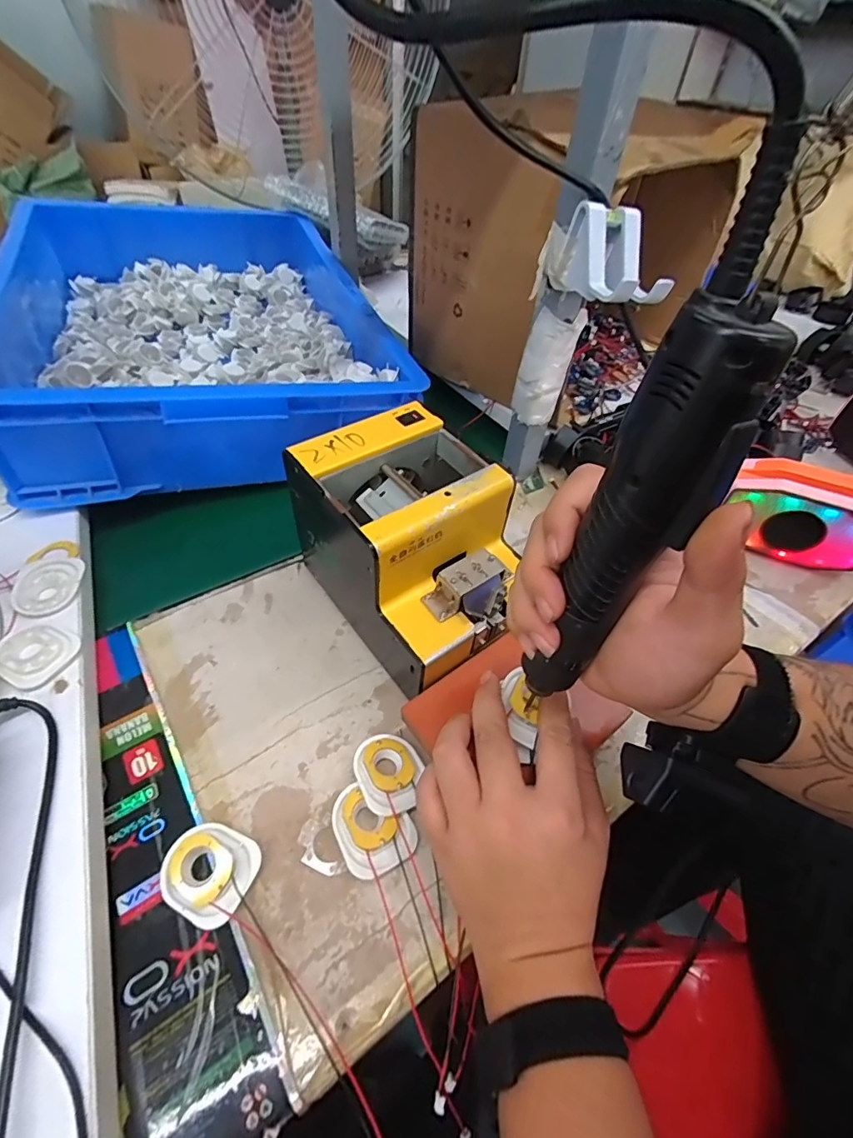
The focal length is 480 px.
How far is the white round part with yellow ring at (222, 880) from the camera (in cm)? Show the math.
Endpoints: (235, 830), (180, 915)
Real size ≈ 6.5 cm
Size in pixels = √((235 − 180)² + (915 − 830)²) = 101 px
Distance from the camera = focal length × real size ÷ size in pixels = 480 × 6.5 ÷ 101 = 30.9 cm
